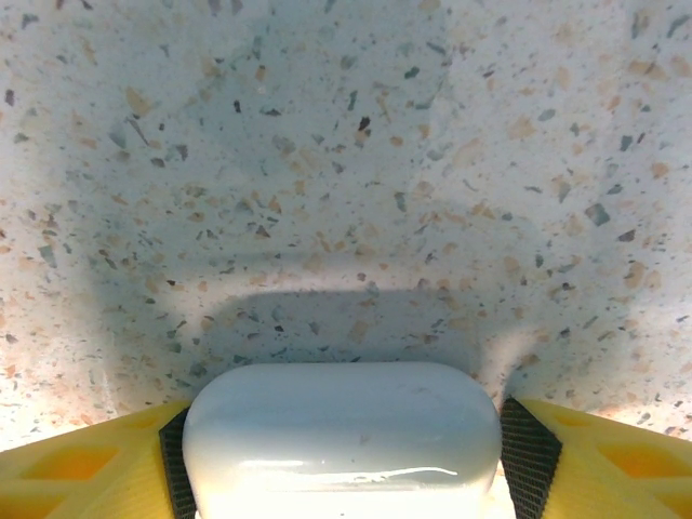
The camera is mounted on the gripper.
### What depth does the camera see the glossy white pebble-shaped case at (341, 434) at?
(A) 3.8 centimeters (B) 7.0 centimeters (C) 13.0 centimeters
B

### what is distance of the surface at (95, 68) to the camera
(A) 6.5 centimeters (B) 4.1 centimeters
A

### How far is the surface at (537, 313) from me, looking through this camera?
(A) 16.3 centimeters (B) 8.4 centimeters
B

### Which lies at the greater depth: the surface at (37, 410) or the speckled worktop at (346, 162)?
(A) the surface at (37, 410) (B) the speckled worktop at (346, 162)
A

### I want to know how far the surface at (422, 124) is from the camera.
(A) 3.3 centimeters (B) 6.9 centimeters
B

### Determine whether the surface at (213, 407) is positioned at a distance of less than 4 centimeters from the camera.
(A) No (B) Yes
A

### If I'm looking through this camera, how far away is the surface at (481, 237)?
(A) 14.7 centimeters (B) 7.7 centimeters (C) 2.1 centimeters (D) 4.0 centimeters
B

